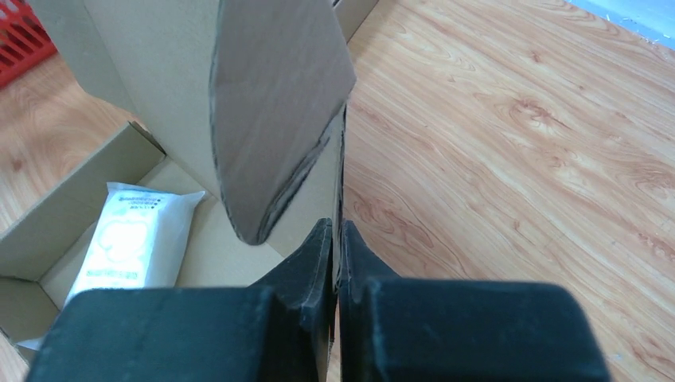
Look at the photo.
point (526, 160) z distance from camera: 32.6 centimeters
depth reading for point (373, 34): 41.1 centimeters
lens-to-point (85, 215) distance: 34.3 centimeters
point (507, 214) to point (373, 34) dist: 25.8 centimeters
